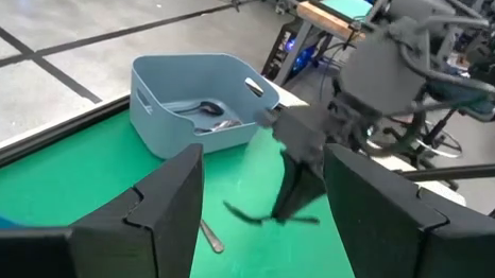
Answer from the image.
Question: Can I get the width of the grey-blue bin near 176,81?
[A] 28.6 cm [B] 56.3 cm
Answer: A

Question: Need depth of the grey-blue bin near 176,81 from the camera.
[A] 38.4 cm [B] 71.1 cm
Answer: B

